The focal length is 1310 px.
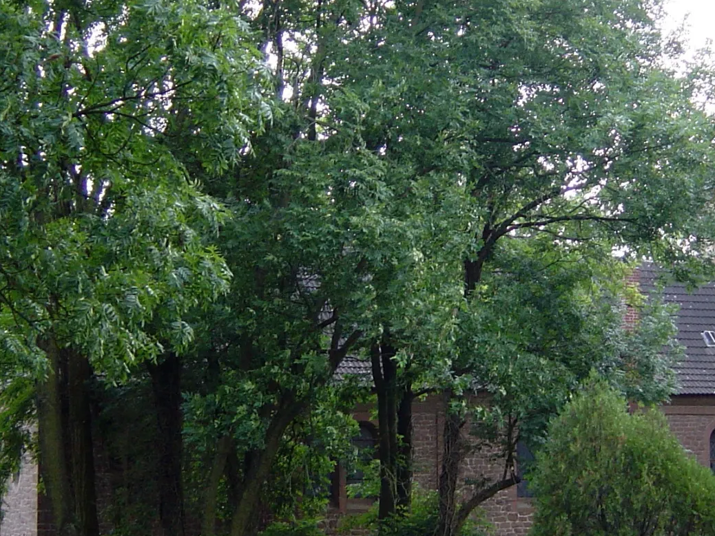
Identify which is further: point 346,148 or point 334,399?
point 334,399

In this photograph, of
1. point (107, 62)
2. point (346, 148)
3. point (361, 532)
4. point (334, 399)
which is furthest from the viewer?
point (361, 532)

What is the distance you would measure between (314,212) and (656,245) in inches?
228

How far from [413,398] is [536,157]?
6018mm

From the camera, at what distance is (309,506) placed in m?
22.9

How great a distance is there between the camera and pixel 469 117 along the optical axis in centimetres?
1797

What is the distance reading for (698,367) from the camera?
29.7 m

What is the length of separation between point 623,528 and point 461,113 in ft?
19.9

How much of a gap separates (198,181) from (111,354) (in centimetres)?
391

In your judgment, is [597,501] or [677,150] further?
[677,150]

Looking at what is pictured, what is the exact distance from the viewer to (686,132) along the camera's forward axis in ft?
58.2

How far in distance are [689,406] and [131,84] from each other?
19.9m

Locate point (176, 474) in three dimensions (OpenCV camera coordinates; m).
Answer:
(-2.68, 3.08, 19.69)

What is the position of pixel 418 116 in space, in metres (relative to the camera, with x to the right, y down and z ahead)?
(0.82, -2.04, 17.64)

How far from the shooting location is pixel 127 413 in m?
21.3

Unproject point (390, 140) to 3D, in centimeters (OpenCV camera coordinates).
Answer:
(44, -172, 1759)

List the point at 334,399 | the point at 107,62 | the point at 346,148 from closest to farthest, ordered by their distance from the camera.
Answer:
the point at 107,62, the point at 346,148, the point at 334,399

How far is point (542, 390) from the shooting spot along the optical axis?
61.1 feet

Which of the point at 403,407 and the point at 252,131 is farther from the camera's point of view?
the point at 403,407

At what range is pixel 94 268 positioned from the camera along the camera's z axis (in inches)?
477

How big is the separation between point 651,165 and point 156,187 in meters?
8.25

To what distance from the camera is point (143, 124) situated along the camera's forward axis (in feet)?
42.2

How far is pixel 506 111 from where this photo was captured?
18028 millimetres
